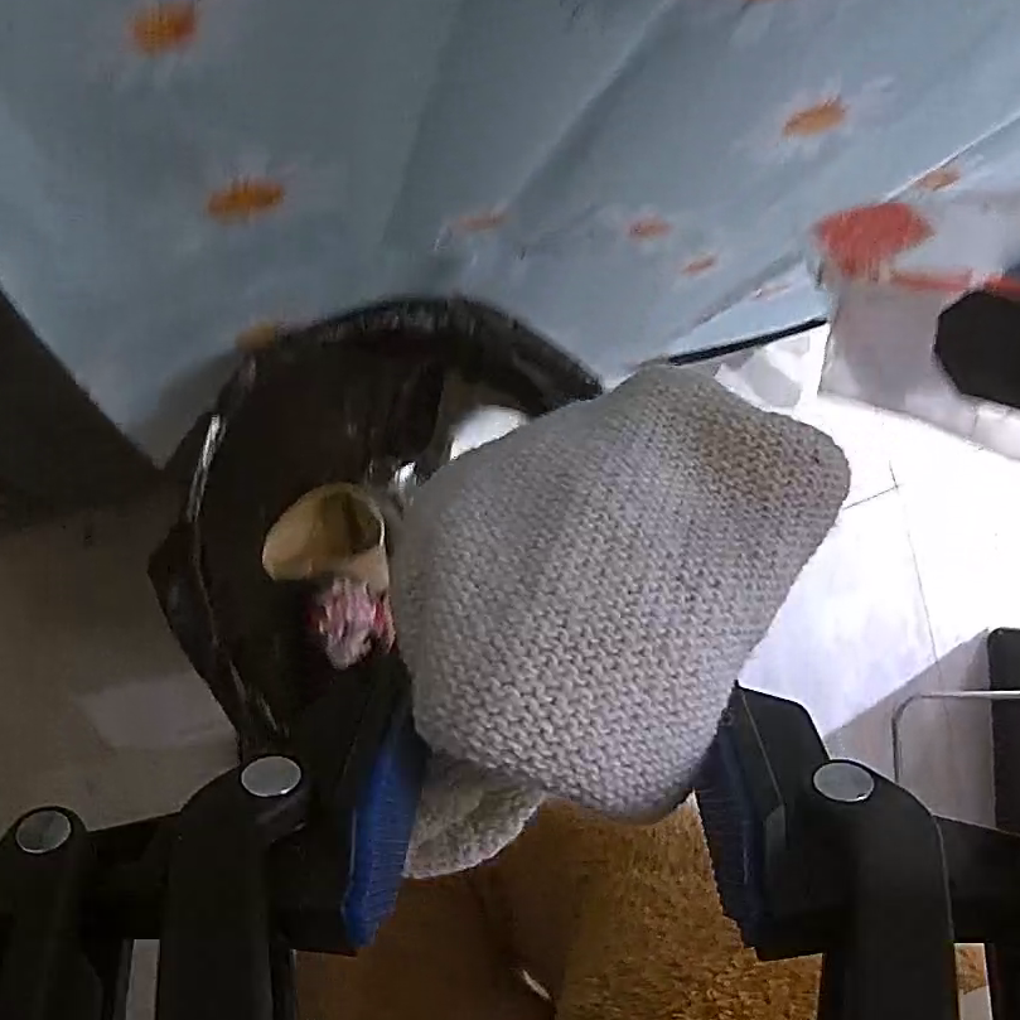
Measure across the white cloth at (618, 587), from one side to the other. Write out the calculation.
Actual size ≈ 4.7 cm
Opposite edges: (429, 484), (747, 657)
Size in pixels = sqrt((747 - 429)^2 + (657 - 484)^2) = 362 px
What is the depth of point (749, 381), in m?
1.15
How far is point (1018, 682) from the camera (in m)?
1.17
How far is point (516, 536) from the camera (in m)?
0.09
